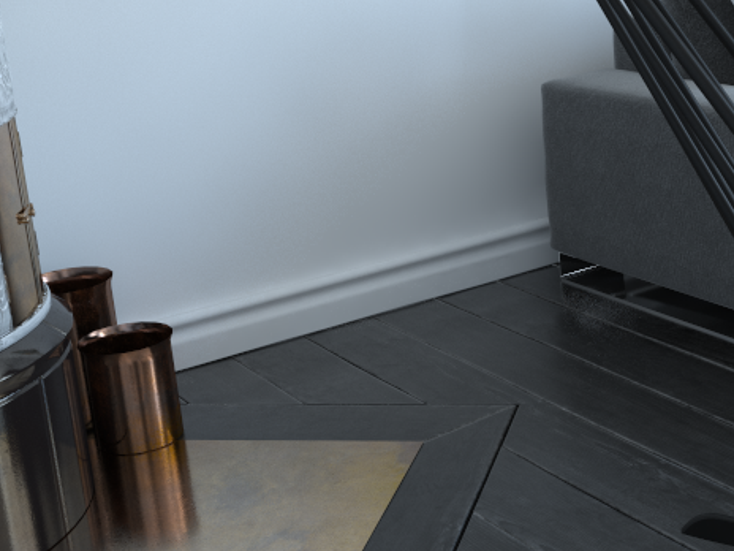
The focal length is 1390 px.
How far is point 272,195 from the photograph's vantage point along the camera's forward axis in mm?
3043

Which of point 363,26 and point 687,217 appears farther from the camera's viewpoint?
point 363,26

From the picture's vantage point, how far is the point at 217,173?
9.74 ft

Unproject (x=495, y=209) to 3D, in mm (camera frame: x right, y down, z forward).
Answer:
(311, -158, 3336)

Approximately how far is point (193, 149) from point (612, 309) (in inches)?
38.3

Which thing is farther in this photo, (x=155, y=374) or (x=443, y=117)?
(x=443, y=117)

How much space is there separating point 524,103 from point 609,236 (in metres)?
0.45

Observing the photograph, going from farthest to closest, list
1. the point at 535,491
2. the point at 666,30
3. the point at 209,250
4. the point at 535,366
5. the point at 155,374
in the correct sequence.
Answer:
the point at 209,250 → the point at 535,366 → the point at 155,374 → the point at 535,491 → the point at 666,30

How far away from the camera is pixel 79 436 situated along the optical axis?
2.40 metres

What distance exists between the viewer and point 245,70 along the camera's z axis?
295 cm

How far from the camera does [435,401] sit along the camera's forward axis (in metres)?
2.68

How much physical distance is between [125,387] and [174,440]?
15 centimetres

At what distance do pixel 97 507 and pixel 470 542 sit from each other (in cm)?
66

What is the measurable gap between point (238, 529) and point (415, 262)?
1098 mm

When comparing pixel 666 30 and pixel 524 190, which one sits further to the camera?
pixel 524 190

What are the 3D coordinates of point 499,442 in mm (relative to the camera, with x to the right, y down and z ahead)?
(234, 294, 2468)

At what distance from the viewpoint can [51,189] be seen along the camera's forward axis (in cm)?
281

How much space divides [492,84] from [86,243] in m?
1.02

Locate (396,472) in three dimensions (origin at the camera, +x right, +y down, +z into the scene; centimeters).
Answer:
(5, 33, 240)

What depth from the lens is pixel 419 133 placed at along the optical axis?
3.19m

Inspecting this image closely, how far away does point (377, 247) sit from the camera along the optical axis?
3.20 m

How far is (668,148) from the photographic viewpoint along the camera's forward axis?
280cm

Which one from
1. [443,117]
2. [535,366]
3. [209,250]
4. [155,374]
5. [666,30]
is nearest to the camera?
[666,30]
